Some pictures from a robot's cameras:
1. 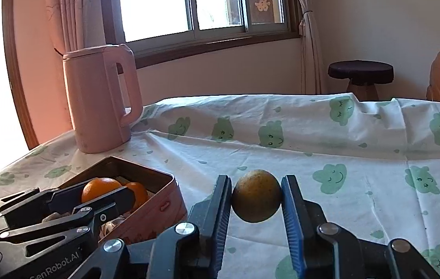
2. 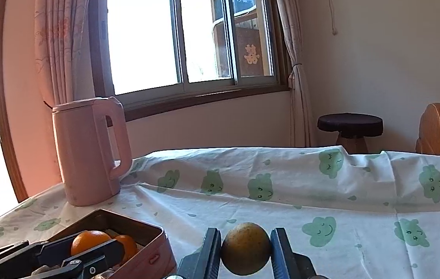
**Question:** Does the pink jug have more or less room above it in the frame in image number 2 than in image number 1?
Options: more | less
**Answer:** more

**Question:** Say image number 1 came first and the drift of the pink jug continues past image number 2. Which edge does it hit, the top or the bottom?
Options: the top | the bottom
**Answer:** the bottom

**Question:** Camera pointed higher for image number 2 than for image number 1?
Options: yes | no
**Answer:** yes

